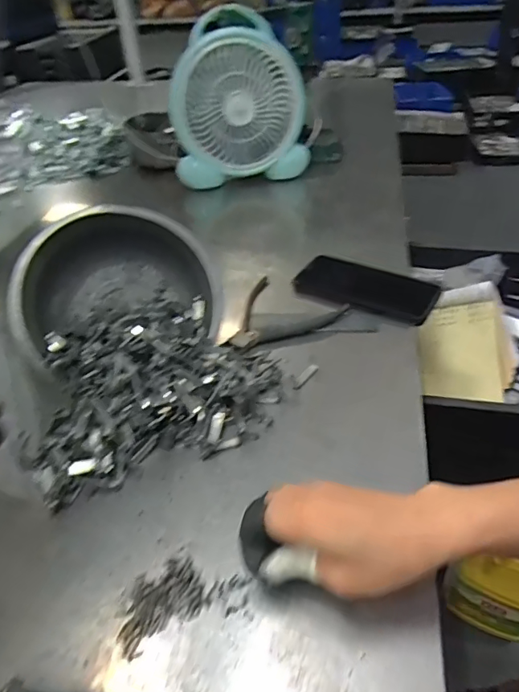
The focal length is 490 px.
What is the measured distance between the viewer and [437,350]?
66.0cm

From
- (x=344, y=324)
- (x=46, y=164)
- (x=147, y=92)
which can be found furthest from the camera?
(x=147, y=92)

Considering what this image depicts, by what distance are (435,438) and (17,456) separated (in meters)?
0.45

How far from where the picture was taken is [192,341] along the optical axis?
0.45 metres

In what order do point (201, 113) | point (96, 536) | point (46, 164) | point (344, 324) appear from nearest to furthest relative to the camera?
point (96, 536), point (344, 324), point (201, 113), point (46, 164)

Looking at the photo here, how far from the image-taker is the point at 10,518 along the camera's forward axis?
385 mm

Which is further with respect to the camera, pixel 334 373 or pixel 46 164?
pixel 46 164

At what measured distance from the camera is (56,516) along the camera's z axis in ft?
1.25

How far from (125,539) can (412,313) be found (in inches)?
13.92

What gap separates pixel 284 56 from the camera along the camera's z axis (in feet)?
2.46

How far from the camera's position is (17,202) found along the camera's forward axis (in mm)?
846

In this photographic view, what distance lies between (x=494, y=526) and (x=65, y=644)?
270 millimetres

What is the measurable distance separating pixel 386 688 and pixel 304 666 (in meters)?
0.05

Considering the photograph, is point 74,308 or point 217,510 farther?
point 74,308

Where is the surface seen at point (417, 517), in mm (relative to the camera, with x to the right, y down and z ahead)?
(93, 101, 283)

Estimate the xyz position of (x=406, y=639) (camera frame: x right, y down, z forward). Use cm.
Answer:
(8.8, 17.5, 29.0)

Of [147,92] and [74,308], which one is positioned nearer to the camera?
[74,308]

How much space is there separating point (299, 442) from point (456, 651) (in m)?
0.77

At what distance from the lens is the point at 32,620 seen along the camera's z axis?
322mm

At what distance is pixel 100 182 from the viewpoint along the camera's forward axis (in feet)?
3.03

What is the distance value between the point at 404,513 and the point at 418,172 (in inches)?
103.63

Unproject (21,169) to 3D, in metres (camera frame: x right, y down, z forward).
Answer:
(-0.449, -0.334, 0.929)

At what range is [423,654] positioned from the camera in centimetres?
28.3
